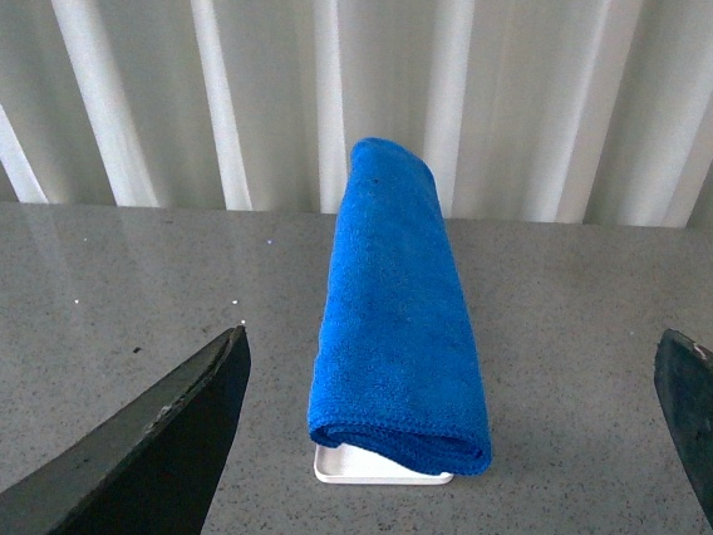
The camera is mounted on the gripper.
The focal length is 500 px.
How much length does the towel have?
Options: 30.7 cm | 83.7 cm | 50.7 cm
30.7 cm
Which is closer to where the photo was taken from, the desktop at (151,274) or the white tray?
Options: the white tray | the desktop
the white tray
